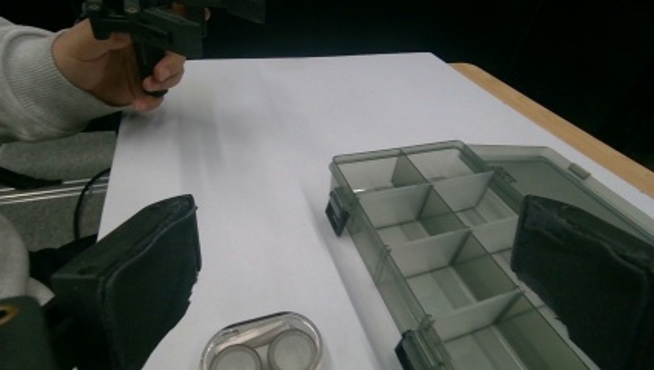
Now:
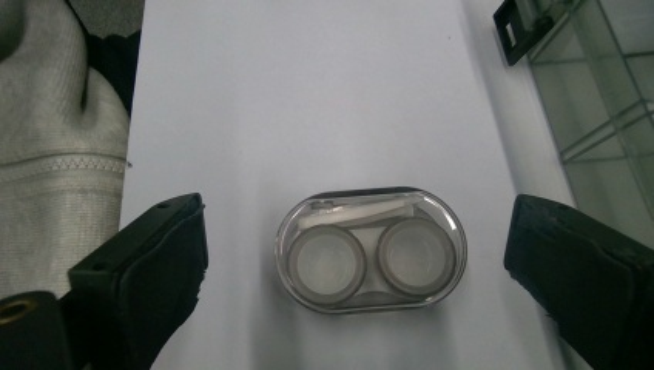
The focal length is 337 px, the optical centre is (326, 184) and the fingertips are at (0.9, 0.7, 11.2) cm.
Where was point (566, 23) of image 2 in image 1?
[355, 214]
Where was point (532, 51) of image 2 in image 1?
[348, 227]
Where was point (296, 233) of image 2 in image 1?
[215, 354]
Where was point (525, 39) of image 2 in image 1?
[340, 222]
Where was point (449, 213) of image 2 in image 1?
[310, 323]
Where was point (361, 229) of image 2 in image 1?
[259, 346]
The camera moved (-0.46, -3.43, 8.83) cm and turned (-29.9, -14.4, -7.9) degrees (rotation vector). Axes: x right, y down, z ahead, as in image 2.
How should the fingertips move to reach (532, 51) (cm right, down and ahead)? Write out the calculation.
Match in image 1: (348, 227)
Lens distortion: small
With the camera's turn undone = (348, 227) rotated by (29.9, 14.4, 7.9) degrees = (450, 50)
Disparity in x = 450 − 532 = -82 px
Pixels from centre = 450 − 326 = 124 px
Depth = (focal length × move right − pixels from centre × move ahead) / disparity = (337 × (-0.46) − 124 × 8.83) / (-82) = (-155.02 − 1094.92) / (-82) = -1249.94 / (-82) = 15.2 cm
Right of the camera ≈ 9.5 cm
Down from the camera ≈ -6.0 cm
Offset = (right, down, depth) − fingertips = (9.5, -6.0, 15.2) − (0.9, 0.7, 11.2) = (8.6, -6.7, 4.0) cm
Is that point where the fingertips would close? no
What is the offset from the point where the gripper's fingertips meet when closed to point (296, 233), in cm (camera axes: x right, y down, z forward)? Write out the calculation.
Match in image 1: (215, 354)
Lens distortion: small
With the camera's turn undone = (215, 354) rotated by (29.9, 14.4, 7.9) degrees = (303, 153)
Disparity in y = 153 − 233 = -80 px
Pixels from centre = 153 − 184 = -31 px
Depth = (focal length × move down − pixels from centre × move ahead) / disparity = (337 × (-3.43) − (-31) × 8.83) / (-80) = (-1155.91 − (-273.73)) / (-80) = -882.18 / (-80) = 11.0 cm
Right of the camera = (x − centre x) × depth / focal length = (296 − 326) × 11.0 / 337 = -1.0 cm
Down from the camera = (y − centre y) × depth / focal length = (233 − 184) × 11.0 / 337 = 1.6 cm
Offset = (right, down, depth) − fingertips = (-1.0, 1.6, 11.0) − (0.9, 0.7, 11.2) = (-1.9, 0.9, -0.2) cm
Is that point where the fingertips would close? yes
